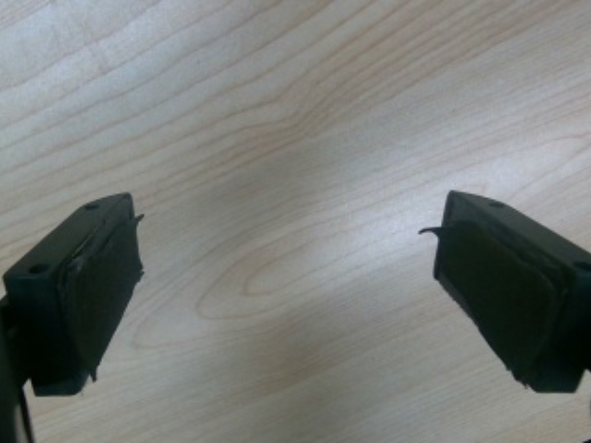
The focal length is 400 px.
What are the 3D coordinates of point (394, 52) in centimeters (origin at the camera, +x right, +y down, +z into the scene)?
(3.7, -6.4, 15.5)

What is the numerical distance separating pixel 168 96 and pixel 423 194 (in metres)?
0.11

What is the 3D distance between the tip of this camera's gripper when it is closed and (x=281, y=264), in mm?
50

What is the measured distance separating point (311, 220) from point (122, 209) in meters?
0.08

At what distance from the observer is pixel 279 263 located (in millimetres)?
163

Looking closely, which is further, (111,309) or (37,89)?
(37,89)

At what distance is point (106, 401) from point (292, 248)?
104 millimetres

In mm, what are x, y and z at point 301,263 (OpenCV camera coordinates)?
(2, 17, 164)

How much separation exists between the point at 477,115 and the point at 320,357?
0.379 feet

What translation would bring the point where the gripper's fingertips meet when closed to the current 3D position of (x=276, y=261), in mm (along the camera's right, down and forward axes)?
(-7, 9, 48)

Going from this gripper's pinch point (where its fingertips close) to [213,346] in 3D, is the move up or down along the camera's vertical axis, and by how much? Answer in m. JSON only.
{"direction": "down", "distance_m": 0.045}

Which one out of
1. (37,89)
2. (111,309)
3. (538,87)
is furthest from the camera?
(538,87)

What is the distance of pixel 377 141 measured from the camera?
0.522 feet

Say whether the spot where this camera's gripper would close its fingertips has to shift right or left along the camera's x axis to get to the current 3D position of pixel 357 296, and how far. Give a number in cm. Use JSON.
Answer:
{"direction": "right", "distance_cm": 2.6}

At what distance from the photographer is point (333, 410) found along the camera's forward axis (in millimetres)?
175

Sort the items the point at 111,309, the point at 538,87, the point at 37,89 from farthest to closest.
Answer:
the point at 538,87 → the point at 37,89 → the point at 111,309

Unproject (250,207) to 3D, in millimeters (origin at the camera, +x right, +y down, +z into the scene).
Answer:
(-18, -5, 158)

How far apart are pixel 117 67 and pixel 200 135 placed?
0.04 meters

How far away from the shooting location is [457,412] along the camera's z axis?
7.14 inches

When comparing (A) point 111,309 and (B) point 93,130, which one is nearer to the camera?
(A) point 111,309

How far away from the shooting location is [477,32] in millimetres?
157

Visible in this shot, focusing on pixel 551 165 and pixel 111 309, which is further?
pixel 551 165

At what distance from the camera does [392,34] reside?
15.3 cm

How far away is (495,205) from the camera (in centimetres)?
9.7

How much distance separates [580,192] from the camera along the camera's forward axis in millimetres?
171

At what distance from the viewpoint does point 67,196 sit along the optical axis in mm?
149
